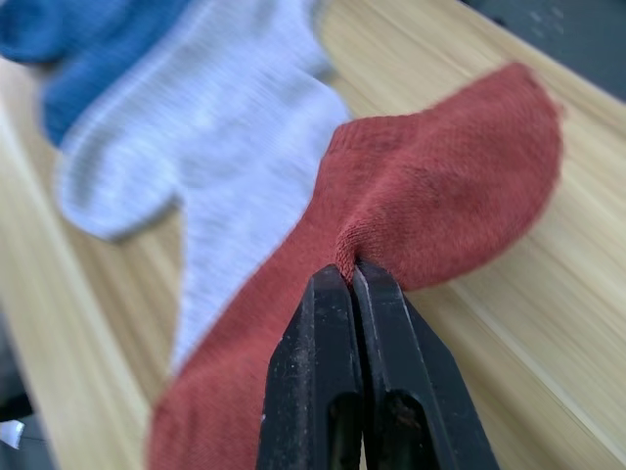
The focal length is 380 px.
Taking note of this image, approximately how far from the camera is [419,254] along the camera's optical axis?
0.346 ft

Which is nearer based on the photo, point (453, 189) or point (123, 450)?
point (453, 189)

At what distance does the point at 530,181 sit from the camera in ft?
0.379

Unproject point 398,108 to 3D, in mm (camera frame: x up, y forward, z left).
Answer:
(62, 192, -43)

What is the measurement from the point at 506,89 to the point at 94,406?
0.216 metres

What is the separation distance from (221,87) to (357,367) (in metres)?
0.191

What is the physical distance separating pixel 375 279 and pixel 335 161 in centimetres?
6.2

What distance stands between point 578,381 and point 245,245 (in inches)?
5.66

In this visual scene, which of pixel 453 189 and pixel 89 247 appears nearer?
pixel 453 189

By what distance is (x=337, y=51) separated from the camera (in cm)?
21.1

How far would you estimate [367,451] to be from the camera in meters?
0.065

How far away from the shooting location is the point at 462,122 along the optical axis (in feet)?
0.378

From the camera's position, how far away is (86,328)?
0.190 meters

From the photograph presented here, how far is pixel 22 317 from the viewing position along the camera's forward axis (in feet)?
0.661

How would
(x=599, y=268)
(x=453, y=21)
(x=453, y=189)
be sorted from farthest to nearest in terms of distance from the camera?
(x=453, y=21)
(x=599, y=268)
(x=453, y=189)

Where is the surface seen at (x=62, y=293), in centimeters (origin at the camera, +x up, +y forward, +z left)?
(-3.2, 19.9, 13.3)

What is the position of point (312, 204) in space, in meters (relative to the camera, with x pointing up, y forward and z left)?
(0.010, 0.141, 0.001)

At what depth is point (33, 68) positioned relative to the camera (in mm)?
255

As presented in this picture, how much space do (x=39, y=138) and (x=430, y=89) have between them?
0.234 metres

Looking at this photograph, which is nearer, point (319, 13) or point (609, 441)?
point (609, 441)

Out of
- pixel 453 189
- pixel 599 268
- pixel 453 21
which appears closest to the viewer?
pixel 453 189

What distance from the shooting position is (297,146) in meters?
0.186

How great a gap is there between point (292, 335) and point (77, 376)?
0.167m
